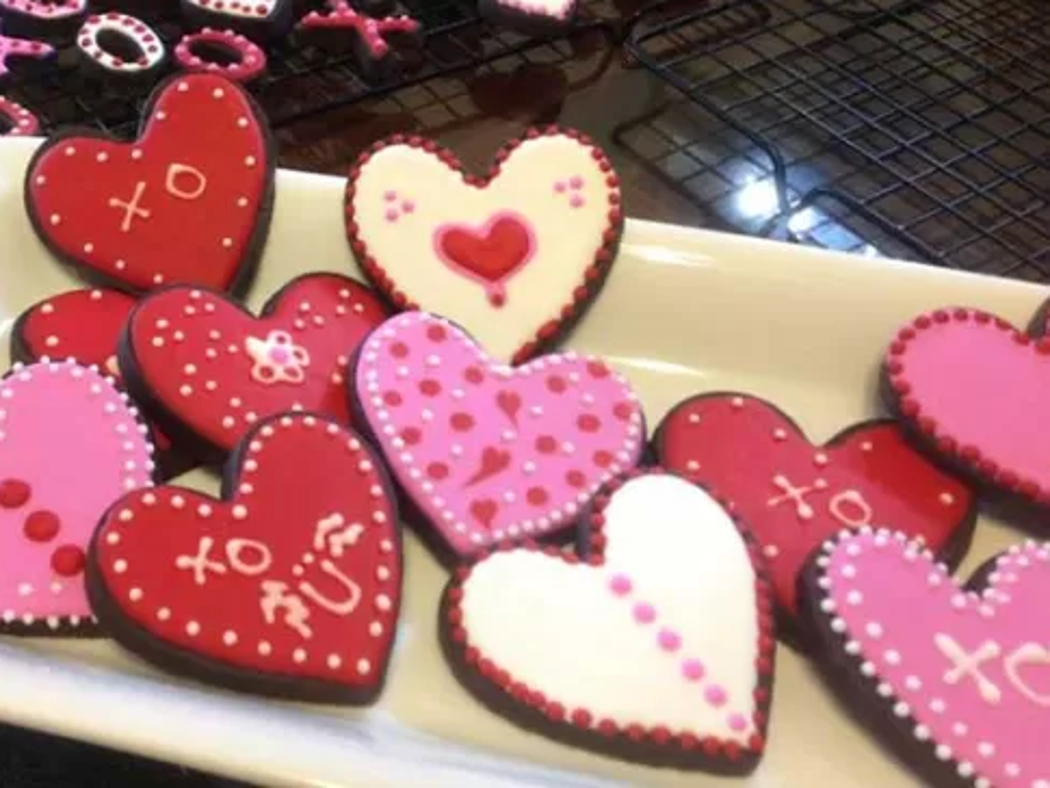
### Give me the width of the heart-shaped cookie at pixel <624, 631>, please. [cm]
7.4 centimetres

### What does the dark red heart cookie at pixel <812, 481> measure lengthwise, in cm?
8.0 centimetres

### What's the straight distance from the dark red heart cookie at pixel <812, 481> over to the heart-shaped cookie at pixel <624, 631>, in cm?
7.2 centimetres

